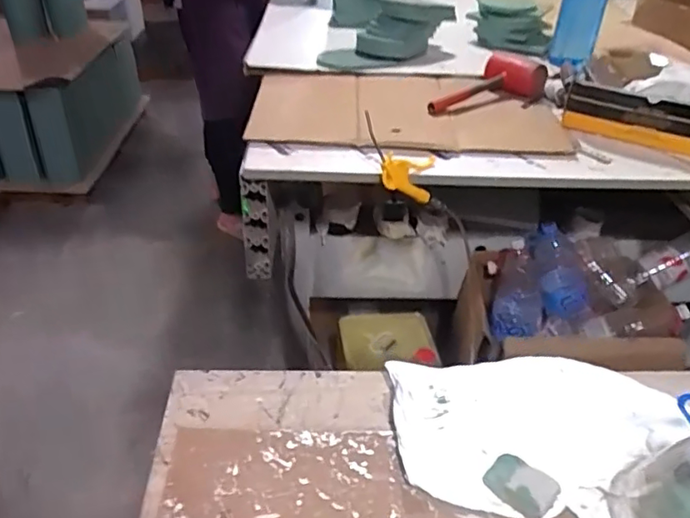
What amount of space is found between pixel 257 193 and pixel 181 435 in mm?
652

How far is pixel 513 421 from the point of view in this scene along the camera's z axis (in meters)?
0.544

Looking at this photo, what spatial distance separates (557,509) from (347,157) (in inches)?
30.56

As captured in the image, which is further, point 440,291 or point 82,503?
point 440,291

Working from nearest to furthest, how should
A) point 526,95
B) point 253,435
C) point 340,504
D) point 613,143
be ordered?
point 340,504
point 253,435
point 613,143
point 526,95

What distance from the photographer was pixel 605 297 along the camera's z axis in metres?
1.512

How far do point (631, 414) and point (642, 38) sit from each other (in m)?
1.255

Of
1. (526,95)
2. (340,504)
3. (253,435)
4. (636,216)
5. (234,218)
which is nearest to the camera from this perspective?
(340,504)

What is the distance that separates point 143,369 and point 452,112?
4.421ft

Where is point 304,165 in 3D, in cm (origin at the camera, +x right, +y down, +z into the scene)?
(-7.7, -17.4, 109.0)

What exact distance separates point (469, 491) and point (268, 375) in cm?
23.1

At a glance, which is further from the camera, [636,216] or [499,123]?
[636,216]

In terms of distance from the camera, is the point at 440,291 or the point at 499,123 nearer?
the point at 499,123

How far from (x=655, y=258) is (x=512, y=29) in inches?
27.49

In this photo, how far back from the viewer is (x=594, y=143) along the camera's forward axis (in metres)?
1.223

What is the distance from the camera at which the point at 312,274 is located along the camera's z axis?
5.315 feet

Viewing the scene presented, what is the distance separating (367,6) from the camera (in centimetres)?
188.6

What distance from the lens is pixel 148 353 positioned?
1.993 metres

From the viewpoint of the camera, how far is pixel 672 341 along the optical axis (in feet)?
4.300

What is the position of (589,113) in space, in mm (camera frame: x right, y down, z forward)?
(490, -293, 1200)

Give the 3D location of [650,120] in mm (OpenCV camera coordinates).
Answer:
(583, -264, 1147)

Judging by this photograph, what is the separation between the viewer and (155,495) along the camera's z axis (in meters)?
0.486

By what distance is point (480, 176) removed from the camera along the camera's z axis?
1.088 meters
